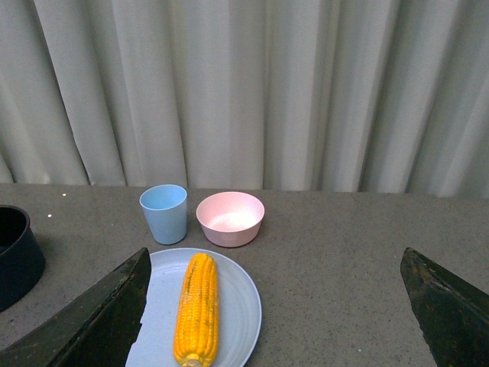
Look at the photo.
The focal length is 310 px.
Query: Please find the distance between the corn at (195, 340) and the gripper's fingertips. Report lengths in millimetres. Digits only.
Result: 269
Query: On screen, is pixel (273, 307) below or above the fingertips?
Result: below
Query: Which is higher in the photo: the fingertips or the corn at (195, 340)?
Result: the fingertips
